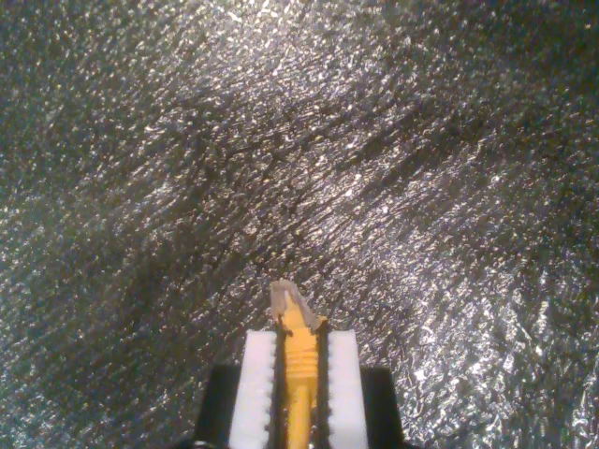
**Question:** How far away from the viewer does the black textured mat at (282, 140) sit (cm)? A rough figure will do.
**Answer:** Its depth is about 25 cm.

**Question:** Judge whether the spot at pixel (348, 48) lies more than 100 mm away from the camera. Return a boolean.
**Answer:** True

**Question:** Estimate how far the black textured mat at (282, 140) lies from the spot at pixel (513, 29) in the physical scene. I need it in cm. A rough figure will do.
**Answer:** Around 11 cm, point to point.

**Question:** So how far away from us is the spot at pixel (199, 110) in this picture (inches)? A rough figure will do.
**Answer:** I'd estimate 10 in.

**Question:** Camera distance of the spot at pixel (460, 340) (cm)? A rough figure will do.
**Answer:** About 25 cm.

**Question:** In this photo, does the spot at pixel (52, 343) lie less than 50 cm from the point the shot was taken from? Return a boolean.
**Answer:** True

